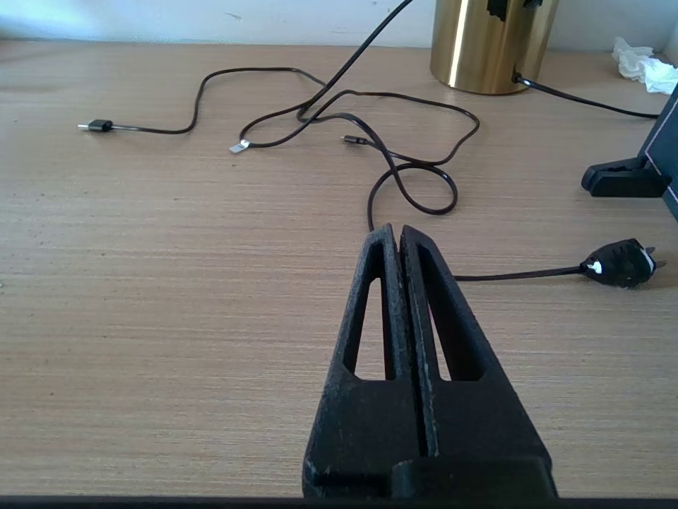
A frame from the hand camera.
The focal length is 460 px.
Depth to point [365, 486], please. The depth of point [365, 486] is 66 mm.
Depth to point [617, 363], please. The depth of point [617, 363] is 268 mm.
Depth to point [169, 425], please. The depth of point [169, 425] is 249 mm.
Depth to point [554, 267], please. The depth of point [554, 267] is 321 mm.
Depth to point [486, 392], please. The depth of point [486, 392] is 77 mm.
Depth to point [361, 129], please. The depth of point [361, 129] is 442 mm.
